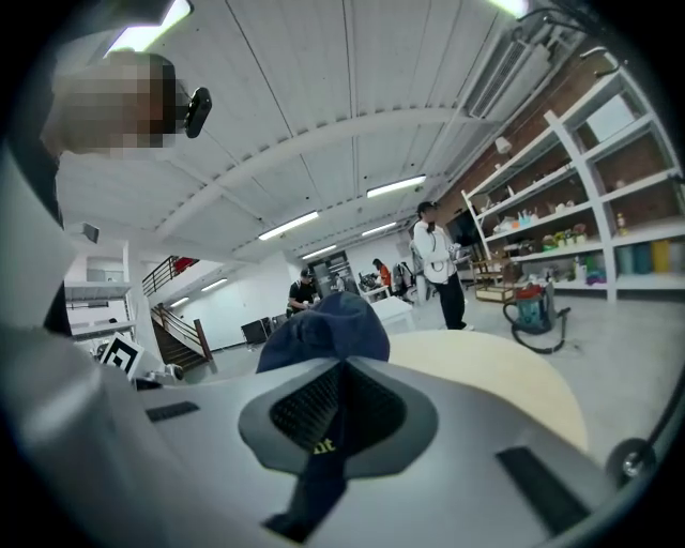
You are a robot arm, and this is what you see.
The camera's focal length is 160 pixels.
Query: what depth is the surface at 271,275 at
Use m. Round it.
Result: It's 4.4 m away.
Query: Is the surface at 258,280 less than 10 m out from the lens? Yes or no?
Result: yes
Query: What's the range from the camera to the surface at 363,184 in m? Round it.
Result: 3.1 m or so.
Query: ok so the surface at 429,171 and the surface at 406,207, which one is further away from the camera in this shot
Result: Farther: the surface at 406,207
Query: What depth does the camera see the surface at 376,252 at in m? Round it.
Result: The depth is 4.9 m.
